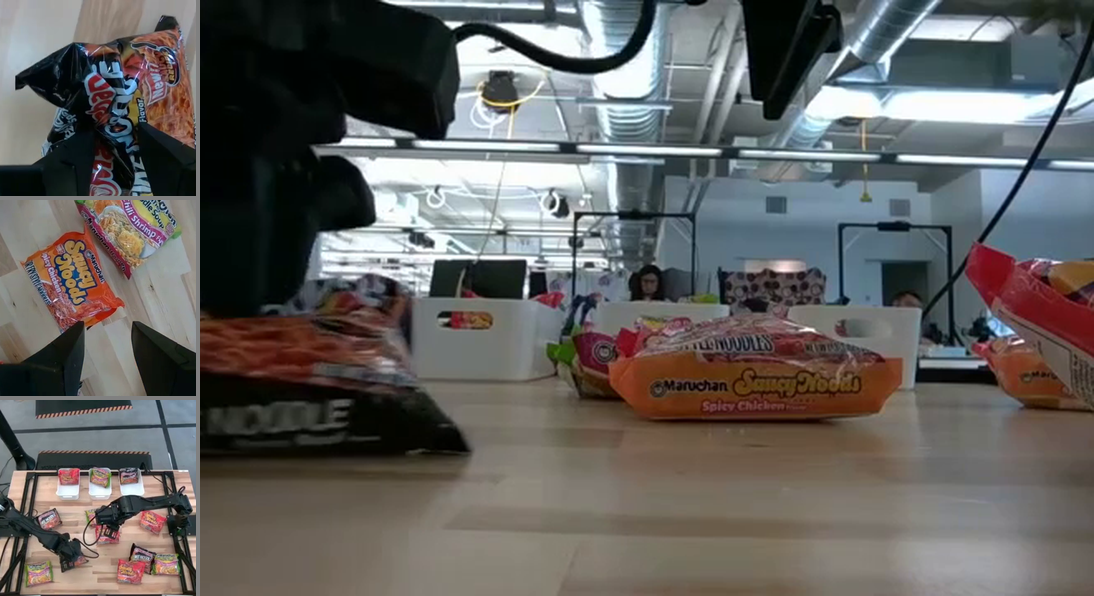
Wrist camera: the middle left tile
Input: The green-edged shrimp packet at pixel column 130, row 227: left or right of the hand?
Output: Right.
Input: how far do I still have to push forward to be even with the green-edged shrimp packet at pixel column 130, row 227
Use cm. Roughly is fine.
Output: 16 cm.
